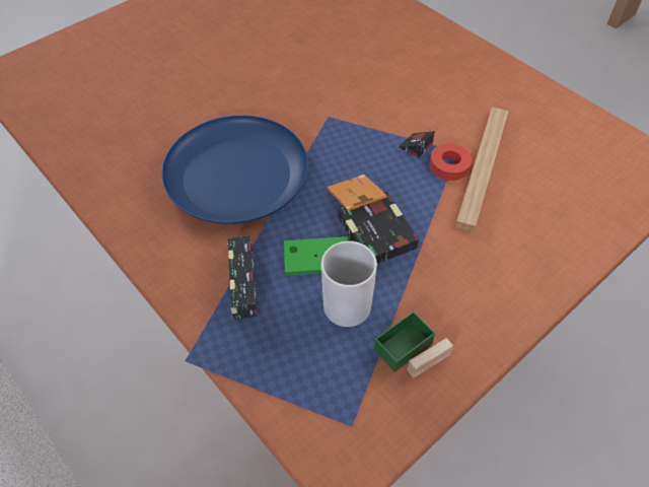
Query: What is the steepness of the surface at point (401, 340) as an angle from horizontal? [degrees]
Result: 0°
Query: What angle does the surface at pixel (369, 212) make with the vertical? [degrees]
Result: 90°
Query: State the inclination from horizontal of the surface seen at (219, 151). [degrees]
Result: 0°
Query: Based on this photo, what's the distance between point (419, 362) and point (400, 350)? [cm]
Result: 4 cm
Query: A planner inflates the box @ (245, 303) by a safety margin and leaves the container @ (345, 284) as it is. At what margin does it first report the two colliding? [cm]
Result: 9 cm
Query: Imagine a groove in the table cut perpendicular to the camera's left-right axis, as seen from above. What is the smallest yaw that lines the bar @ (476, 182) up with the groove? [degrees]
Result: 21°
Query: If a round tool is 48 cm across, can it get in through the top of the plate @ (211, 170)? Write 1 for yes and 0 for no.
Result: 0
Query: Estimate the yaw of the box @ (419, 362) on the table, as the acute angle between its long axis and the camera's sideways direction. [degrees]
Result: 32°
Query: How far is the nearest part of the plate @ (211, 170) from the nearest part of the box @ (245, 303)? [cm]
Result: 3 cm
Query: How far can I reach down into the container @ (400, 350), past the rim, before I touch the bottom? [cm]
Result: 3 cm
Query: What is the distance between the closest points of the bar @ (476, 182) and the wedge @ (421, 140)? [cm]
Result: 8 cm
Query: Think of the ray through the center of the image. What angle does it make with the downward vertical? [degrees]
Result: 36°
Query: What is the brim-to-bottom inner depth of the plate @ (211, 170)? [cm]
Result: 2 cm
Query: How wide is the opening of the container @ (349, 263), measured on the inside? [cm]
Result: 6 cm
